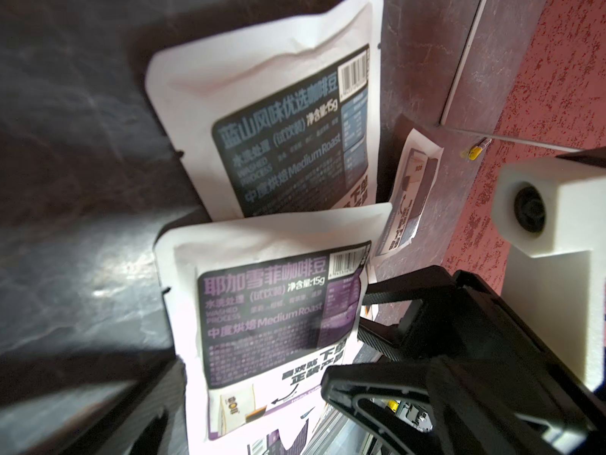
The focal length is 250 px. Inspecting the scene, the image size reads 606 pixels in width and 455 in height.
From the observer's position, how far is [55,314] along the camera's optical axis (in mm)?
63

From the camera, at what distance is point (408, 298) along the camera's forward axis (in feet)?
0.503

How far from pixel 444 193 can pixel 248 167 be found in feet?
1.237

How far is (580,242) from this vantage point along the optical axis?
0.093 m

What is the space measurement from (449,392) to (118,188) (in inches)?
4.41

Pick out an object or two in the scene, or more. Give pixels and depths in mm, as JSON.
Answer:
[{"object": "grey-blue pouch", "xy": [280, 138], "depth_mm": 87}, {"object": "floor purple pouch", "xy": [280, 316], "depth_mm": 107}]

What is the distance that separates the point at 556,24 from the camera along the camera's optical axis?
1.707 ft

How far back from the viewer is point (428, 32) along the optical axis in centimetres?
16.2

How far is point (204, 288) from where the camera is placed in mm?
87

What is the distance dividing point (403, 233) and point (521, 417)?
148mm

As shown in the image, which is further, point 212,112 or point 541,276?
point 541,276

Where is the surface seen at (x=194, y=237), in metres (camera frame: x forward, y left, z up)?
(0.079, 0.033, -0.003)

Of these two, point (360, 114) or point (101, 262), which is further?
point (360, 114)

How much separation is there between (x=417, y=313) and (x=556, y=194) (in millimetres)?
94

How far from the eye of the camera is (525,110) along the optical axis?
0.566 meters

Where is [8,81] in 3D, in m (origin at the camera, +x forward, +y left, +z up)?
(0.046, 0.052, 0.024)

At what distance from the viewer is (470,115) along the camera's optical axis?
33.1 cm

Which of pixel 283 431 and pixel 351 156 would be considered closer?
pixel 351 156
